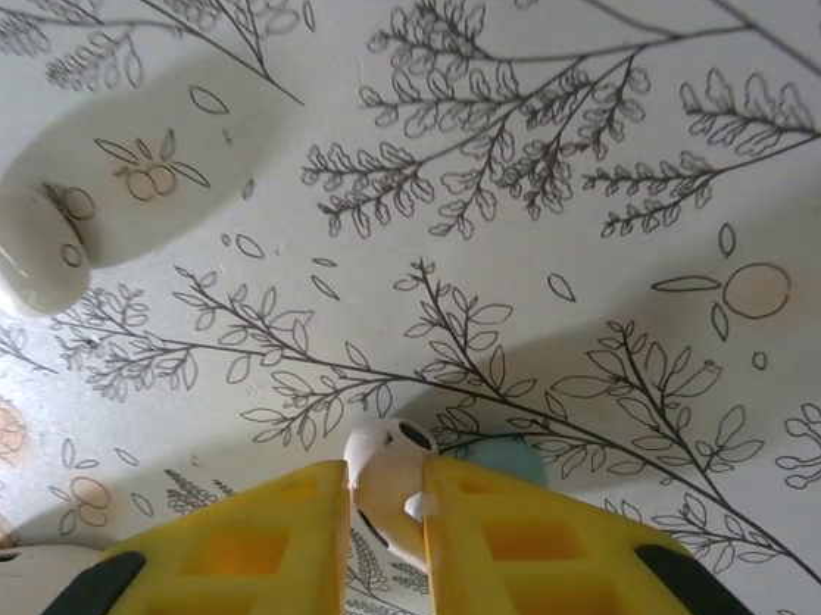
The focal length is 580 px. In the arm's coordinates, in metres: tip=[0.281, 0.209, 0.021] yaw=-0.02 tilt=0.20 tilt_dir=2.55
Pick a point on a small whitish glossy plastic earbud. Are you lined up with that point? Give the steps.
Small whitish glossy plastic earbud: at (384, 492)
Spot straight below the gripper: (386, 486)
Error right in the image ≈ 0.001 m
Error up in the image ≈ 0.001 m
Image right, in the arm's axes = (cos(yaw), sin(yaw)) = (cos(-0.02), sin(-0.02)) = (1.000, -0.020)
Image up, in the arm's axes = (-sin(yaw), cos(yaw)) = (0.020, 1.000)
Move = error right × image right + error up × image up = 0.001 × (1.000, -0.020) + 0.001 × (0.020, 1.000) = (0.001, 0.001) m
Goal = tip + move = (0.281, 0.209) + (0.001, 0.001) = (0.282, 0.210) m
Length of the move = √(0.001² + 0.001²) = 0.001 m
Lined up (within 0.02 m)? 0.001 < 0.02, so yes
